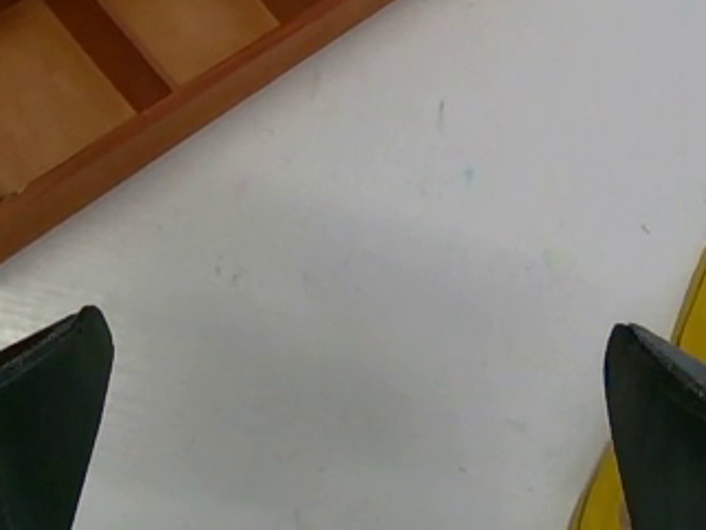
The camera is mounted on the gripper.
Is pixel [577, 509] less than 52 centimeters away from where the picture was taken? Yep.
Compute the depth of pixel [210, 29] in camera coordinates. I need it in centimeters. 39.1 centimeters.
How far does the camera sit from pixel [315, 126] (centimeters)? 39.9 centimeters.
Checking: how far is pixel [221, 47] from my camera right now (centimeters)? 39.1 centimeters.
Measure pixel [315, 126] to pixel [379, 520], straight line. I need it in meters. 0.177 meters.
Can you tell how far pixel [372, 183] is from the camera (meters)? 0.401 meters.
